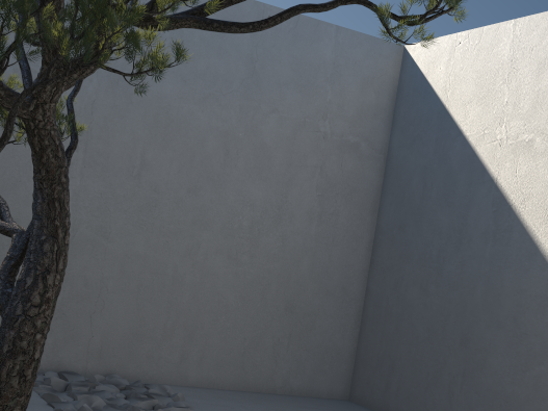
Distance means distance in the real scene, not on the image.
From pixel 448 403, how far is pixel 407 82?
247cm

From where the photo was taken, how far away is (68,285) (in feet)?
19.6

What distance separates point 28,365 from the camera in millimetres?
2883

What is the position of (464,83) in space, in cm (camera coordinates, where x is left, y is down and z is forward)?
(-131, -84, 637)

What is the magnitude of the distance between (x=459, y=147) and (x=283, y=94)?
1317 mm

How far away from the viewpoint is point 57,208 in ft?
10.0

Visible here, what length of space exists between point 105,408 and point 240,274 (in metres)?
1.92

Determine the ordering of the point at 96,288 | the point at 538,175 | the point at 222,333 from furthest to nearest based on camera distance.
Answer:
the point at 222,333, the point at 96,288, the point at 538,175

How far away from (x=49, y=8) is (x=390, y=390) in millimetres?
4588

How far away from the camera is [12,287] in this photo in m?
3.02

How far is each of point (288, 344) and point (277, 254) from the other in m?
0.68

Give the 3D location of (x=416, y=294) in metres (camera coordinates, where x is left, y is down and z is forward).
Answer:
(-1.00, 0.63, 6.43)

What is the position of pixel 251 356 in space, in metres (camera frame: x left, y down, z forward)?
(0.16, 1.09, 6.59)

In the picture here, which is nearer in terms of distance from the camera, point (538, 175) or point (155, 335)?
point (538, 175)

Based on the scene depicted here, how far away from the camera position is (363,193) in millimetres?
6986

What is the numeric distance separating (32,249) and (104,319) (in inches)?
125

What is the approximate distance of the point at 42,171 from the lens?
120 inches

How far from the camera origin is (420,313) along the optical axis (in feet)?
20.8

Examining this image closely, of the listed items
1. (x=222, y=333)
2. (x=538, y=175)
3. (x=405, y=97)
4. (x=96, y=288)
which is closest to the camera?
(x=538, y=175)

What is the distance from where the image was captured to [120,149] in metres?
6.13

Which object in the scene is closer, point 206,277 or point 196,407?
point 196,407

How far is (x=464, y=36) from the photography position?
21.2ft

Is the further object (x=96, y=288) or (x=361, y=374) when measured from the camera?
(x=361, y=374)
